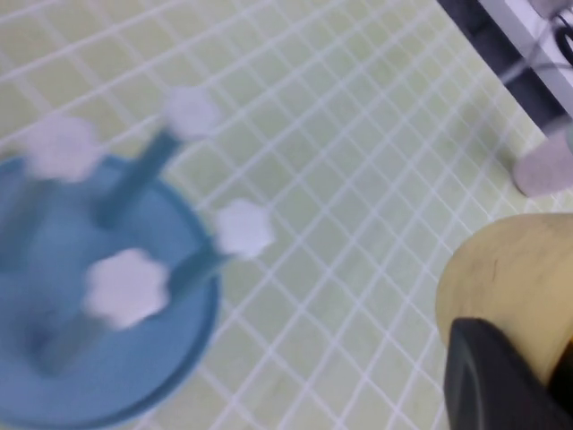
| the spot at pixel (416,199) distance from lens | 507mm |
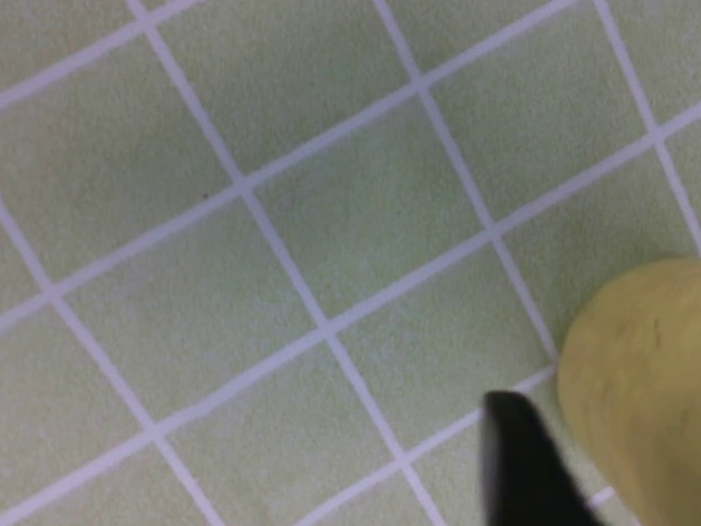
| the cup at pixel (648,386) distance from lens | 146mm |
